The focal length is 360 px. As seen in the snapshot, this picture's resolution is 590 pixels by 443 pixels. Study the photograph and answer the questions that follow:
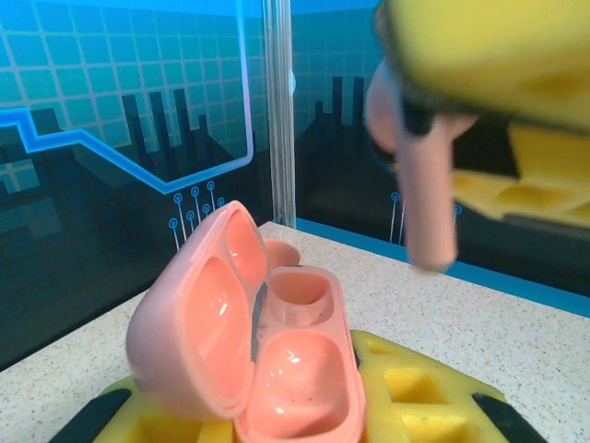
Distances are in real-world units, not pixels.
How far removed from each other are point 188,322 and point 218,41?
0.638m

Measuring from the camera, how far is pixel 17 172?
1.349 ft

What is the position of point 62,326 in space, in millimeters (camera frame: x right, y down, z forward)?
(-321, 145, 490)

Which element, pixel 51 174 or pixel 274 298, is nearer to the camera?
pixel 274 298

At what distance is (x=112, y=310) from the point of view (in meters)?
0.535

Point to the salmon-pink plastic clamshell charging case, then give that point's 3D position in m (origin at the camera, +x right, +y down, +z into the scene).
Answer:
[277,355], at (-0.004, 0.027, 0.071)

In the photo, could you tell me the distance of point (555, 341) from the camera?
1.484ft

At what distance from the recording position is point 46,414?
38.0 cm

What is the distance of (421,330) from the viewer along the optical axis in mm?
479

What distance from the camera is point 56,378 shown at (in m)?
0.423

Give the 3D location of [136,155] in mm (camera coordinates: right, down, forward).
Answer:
(-233, -96, 526)

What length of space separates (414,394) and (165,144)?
0.561m

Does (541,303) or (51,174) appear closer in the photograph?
(51,174)

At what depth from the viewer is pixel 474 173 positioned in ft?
0.178

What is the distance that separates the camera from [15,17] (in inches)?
15.00

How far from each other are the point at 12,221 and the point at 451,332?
0.562 m

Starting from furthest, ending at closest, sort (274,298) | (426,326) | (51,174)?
(426,326)
(51,174)
(274,298)

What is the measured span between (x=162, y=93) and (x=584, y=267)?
0.684 meters
